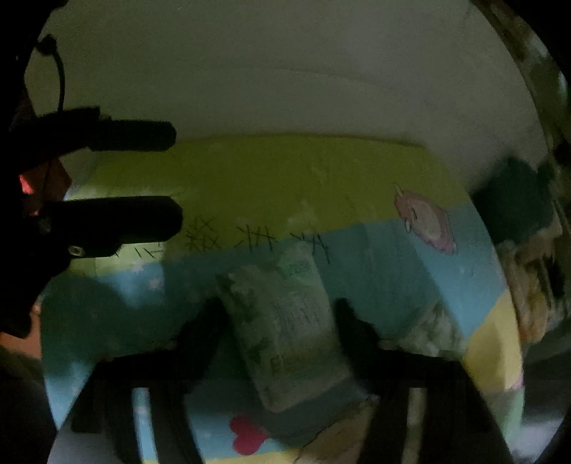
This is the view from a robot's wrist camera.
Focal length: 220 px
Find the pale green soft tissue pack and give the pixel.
(296, 321)

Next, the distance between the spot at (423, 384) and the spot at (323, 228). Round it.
0.12 m

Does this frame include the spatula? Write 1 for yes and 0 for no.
0

